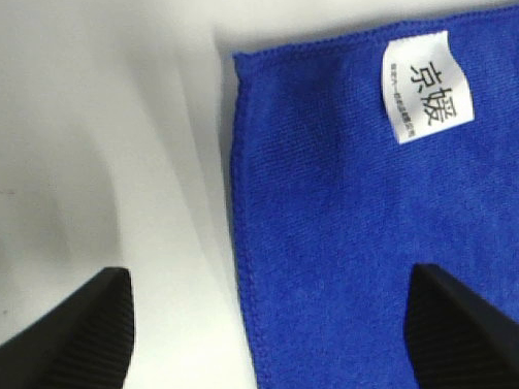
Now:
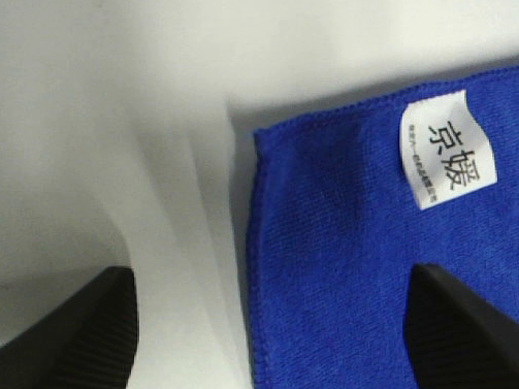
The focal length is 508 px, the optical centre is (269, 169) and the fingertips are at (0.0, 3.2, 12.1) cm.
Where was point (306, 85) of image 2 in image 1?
[291, 18]
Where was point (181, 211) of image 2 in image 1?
[170, 131]
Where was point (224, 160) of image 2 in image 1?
[211, 87]
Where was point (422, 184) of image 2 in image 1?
[401, 120]
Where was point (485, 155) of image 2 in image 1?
[462, 93]
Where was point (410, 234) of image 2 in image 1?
[390, 170]
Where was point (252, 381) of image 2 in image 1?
[238, 297]
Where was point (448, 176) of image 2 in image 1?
[426, 112]
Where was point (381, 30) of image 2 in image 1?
out of view
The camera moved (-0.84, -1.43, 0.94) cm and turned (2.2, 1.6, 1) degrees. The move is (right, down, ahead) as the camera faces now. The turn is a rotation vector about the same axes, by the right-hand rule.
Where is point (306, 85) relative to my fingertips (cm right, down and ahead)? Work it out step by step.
Match in image 1: (291, 18)
Lens distortion: small
Corrected for the turn = (291, 18) rotated by (-2.2, -1.6, -1) degrees = (274, 39)
Shift in y = 39 - 85 = -46 px
Pixels from centre = 39 - 169 = -130 px
Depth = (focal length · move down - pixels from centre · move ahead) / shift = (508 · (-1.43) - (-130) · 0.94) / (-46) = (-726.44 - (-122.2)) / (-46) = -604.24 / (-46) = 13.1 cm
Right of the camera = (x - centre x) · depth / focal length = (306 - 269) · 13.1 / 508 = 1.0 cm
Down from the camera = (y - centre y) · depth / focal length = (85 - 169) · 13.1 / 508 = -2.2 cm
Offset = (right, down, depth) - fingertips = (1.0, -2.2, 13.1) - (0.0, 3.2, 12.1) = (1.0, -5.4, 1.0) cm
If I closed now, would that point be between the fingertips? no
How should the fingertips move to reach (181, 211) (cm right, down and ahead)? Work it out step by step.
Match in image 1: (170, 131)
Lens distortion: small
Corrected for the turn = (170, 131) rotated by (-2.2, -1.6, -1) degrees = (155, 152)
Shift in y = 152 - 211 = -59 px
Pixels from centre = 152 - 169 = -17 px
Depth = (focal length · move down - pixels from centre · move ahead) / shift = (508 · (-1.43) - (-17) · 0.94) / (-59) = (-726.44 - (-15.98)) / (-59) = -710.46 / (-59) = 12.0 cm
Right of the camera = (x - centre x) · depth / focal length = (181 - 269) · 12.0 / 508 = -2.1 cm
Down from the camera = (y - centre y) · depth / focal length = (211 - 169) · 12.0 / 508 = 1.0 cm
Offset = (right, down, depth) - fingertips = (-2.1, 1.0, 12.0) - (0.0, 3.2, 12.1) = (-2.1, -2.2, -0.1) cm
If I closed now, would that point be between the fingertips? no
